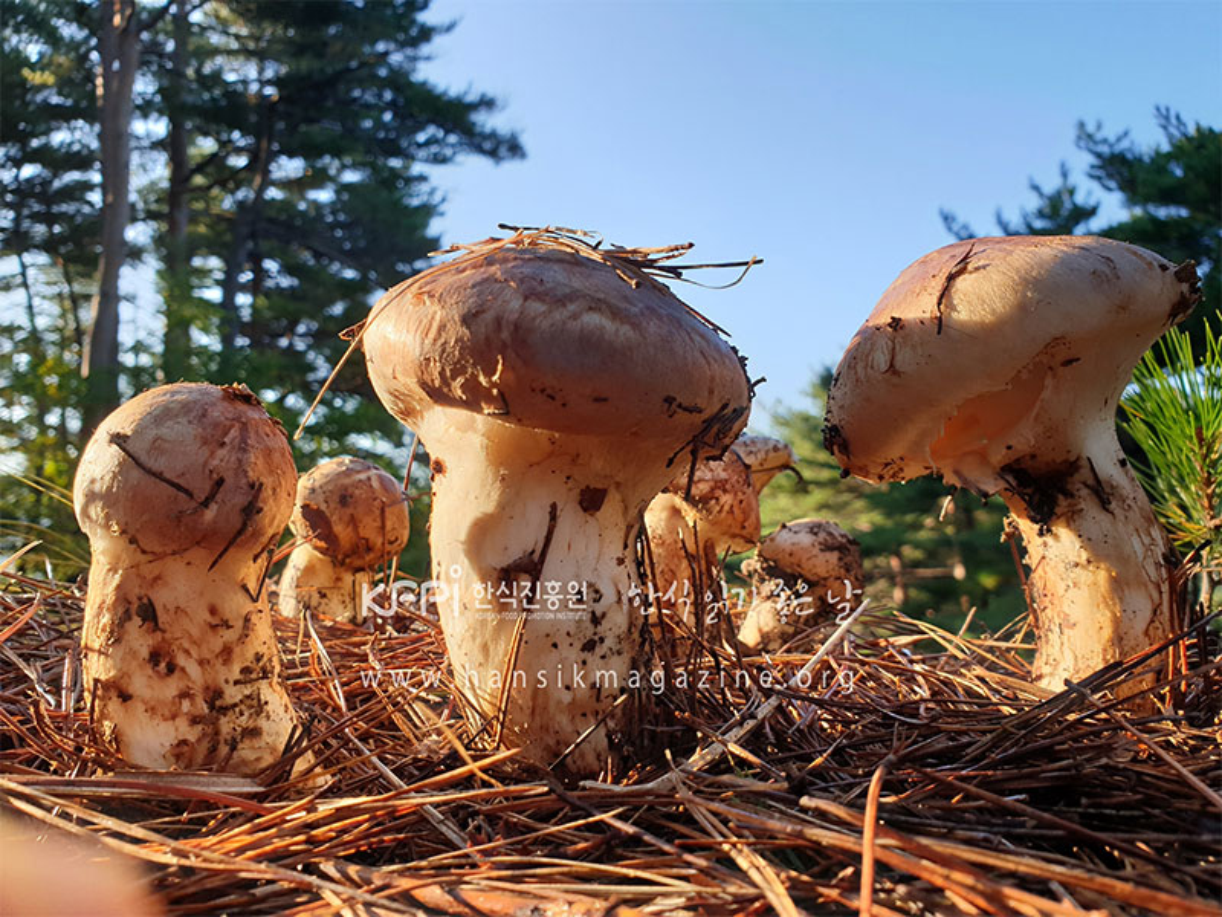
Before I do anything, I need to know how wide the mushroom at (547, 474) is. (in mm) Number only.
67
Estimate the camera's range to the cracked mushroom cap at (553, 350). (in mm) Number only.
185
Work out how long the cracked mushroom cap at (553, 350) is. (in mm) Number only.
78
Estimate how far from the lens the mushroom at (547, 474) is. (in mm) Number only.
208
